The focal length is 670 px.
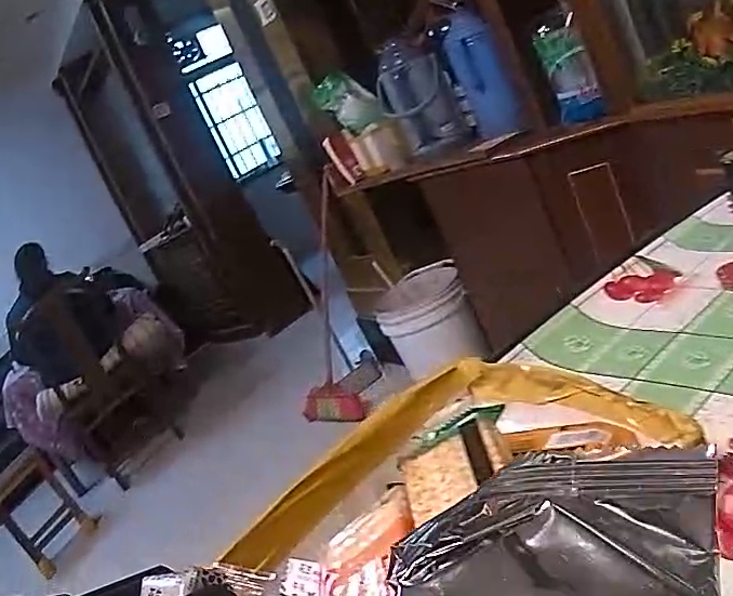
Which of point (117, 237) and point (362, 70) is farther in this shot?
point (117, 237)

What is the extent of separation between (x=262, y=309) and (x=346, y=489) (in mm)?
3697

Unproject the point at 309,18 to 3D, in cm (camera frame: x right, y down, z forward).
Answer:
(-24.1, -96.1, 214.6)

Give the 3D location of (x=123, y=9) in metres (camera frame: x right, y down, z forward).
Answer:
(-1.501, -1.773, 3.520)

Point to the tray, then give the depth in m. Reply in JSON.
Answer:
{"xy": [352, 454], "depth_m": 0.388}

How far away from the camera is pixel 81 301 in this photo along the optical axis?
3.040m

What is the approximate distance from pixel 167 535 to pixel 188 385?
5.528 feet

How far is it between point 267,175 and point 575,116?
4004mm

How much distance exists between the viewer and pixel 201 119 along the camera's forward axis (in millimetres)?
3815

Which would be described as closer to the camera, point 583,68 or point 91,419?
point 583,68

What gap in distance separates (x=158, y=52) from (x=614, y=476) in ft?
13.346

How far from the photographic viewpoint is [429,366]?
2.098m

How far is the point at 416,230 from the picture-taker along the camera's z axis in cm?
229.6

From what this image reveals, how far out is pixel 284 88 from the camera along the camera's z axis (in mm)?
2292

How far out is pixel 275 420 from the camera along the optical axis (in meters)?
2.801

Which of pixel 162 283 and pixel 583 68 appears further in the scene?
pixel 162 283

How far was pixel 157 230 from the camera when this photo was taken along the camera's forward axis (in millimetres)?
4929

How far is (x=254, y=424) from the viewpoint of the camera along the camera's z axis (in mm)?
2862
